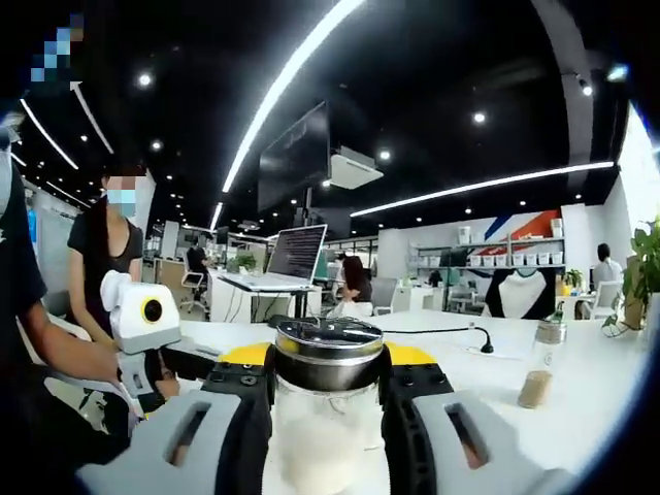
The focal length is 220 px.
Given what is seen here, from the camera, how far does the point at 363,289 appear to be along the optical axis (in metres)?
2.304

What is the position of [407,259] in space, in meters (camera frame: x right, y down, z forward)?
(2.139, 0.335, 5.562)

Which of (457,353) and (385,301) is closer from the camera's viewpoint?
(457,353)

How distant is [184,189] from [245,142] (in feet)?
11.821

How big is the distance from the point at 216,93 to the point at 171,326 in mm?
3084

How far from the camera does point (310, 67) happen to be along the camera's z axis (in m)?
1.775

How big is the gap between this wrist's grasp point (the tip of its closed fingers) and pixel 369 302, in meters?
2.345

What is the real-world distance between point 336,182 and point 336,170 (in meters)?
0.395

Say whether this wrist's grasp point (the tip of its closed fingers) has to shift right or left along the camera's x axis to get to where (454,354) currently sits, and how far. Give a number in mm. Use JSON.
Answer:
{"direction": "right", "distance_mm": 284}

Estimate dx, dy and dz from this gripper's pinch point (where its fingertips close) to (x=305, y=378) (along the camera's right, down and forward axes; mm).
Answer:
(-21, 3, -45)

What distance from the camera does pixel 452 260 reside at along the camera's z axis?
3.368m

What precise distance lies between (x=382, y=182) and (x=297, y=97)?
8.582ft

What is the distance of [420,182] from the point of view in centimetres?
405.1

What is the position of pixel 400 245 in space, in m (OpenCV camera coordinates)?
(1.974, -0.024, 5.699)

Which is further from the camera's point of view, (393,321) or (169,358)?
(393,321)

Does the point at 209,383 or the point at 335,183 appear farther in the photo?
the point at 335,183

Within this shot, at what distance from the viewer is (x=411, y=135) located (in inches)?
108.69

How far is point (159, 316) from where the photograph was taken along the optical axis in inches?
6.03

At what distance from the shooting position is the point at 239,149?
2732 millimetres

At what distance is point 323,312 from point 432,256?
4013 mm

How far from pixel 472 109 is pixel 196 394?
3132 millimetres

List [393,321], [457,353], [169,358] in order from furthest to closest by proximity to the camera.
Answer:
[393,321] → [457,353] → [169,358]

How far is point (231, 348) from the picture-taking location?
375 mm

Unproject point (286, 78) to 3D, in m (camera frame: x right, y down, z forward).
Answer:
(-0.369, -1.486, 1.480)

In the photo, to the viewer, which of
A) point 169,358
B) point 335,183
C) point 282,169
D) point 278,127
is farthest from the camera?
point 335,183

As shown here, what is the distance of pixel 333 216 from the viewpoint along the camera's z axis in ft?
7.040

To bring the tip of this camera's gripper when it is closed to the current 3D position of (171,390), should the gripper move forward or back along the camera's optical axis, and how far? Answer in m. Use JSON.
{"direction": "forward", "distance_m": 0.025}
